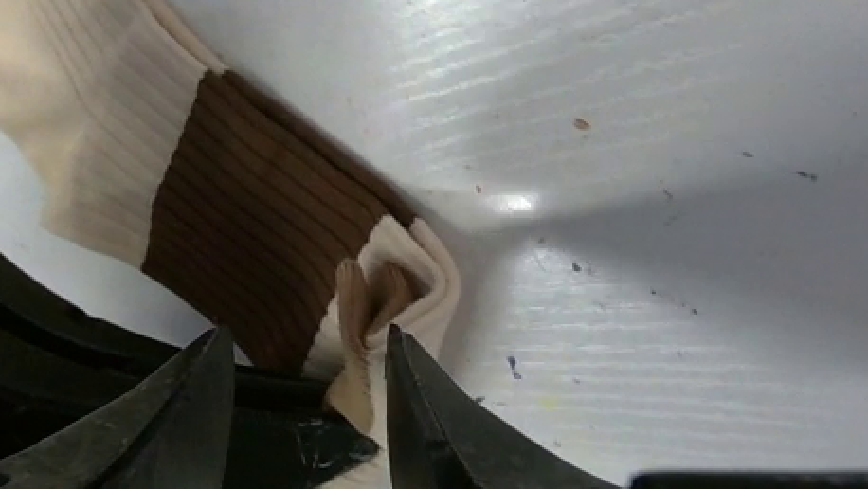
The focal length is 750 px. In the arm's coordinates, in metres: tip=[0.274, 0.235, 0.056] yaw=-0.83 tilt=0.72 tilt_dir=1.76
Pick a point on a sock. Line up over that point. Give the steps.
Sock: at (177, 169)
Where the gripper would land: (422, 264)
Offset right in the image: about -0.083 m
Offset up in the image: about 0.004 m
Image right, in the arm's axes = (cos(yaw), sin(yaw)) = (cos(-0.83), sin(-0.83)) = (0.675, -0.738)
Image up, in the arm's axes = (-sin(yaw), cos(yaw)) = (0.738, 0.675)
Move = offset right * image right + offset up * image up = -0.083 * (0.675, -0.738) + 0.004 * (0.738, 0.675) = (-0.053, 0.064) m
Target = tip + move = (0.274, 0.235) + (-0.053, 0.064) = (0.221, 0.299) m
Length of the move = sqrt((-0.053)^2 + 0.064^2) = 0.083 m
Already lined up (within 0.02 m)? 0.083 >= 0.02, so no
